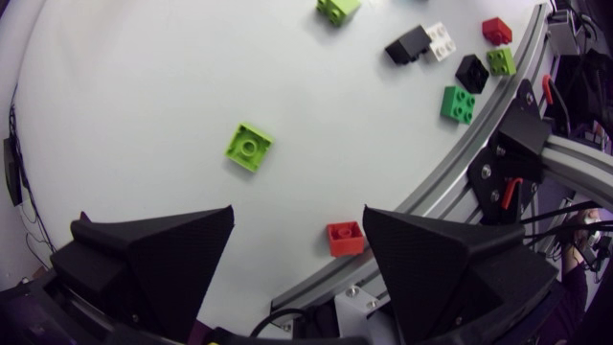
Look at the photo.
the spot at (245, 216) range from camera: 21.6cm.
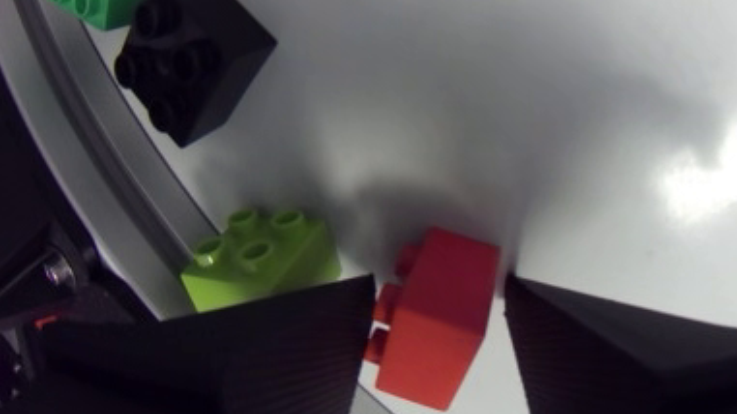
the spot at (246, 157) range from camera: 12.3cm.
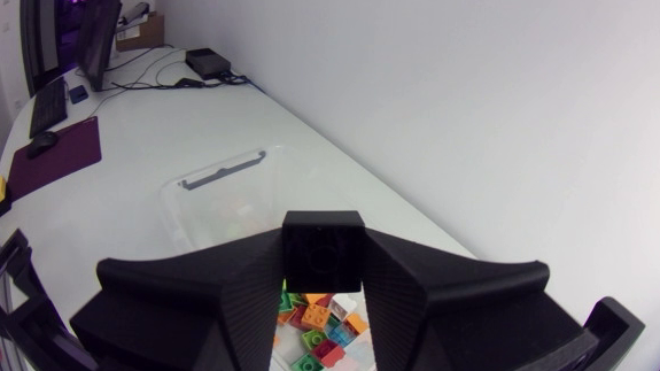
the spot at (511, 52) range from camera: 32.9cm.
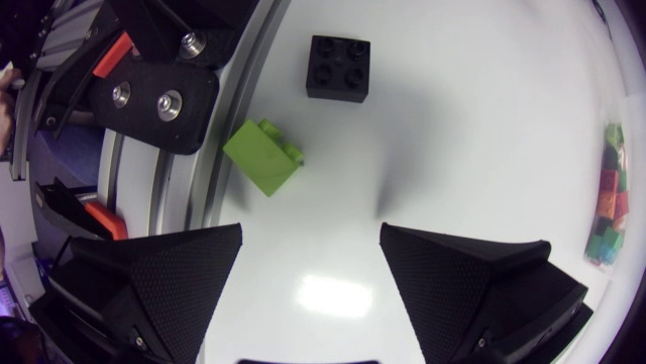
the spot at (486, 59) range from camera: 12.2cm.
